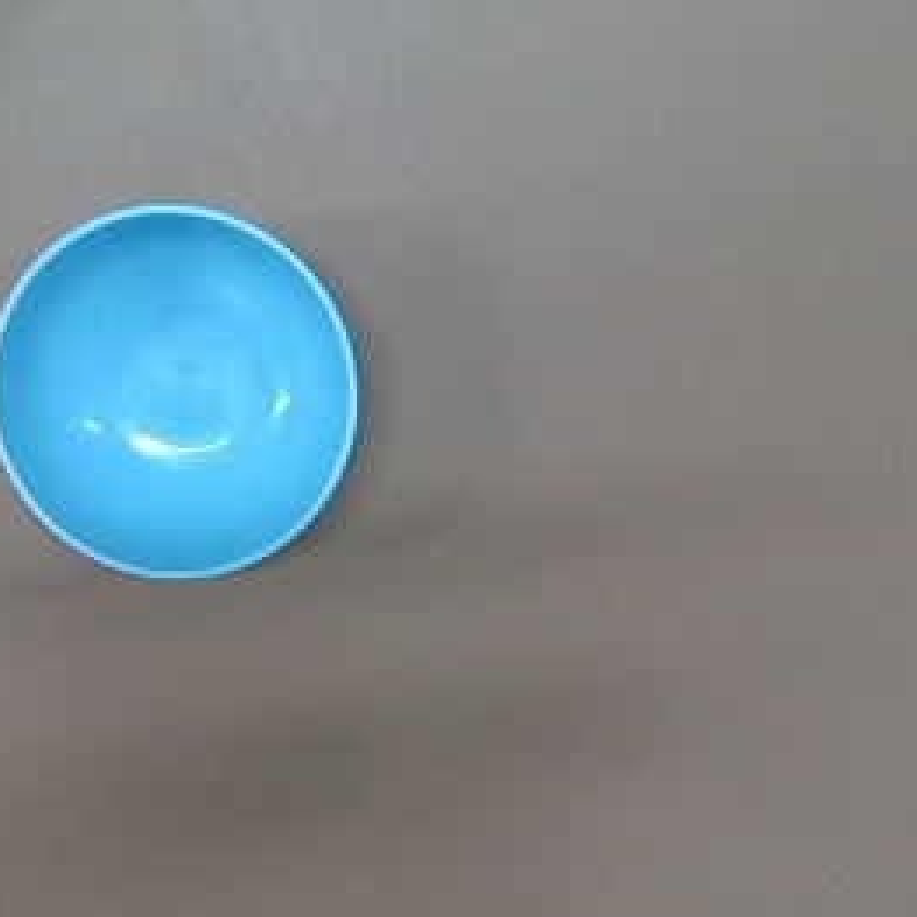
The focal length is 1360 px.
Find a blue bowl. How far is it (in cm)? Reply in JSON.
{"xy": [173, 369], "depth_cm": 52.4}
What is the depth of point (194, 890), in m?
0.603
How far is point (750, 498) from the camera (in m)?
0.553
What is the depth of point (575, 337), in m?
0.534
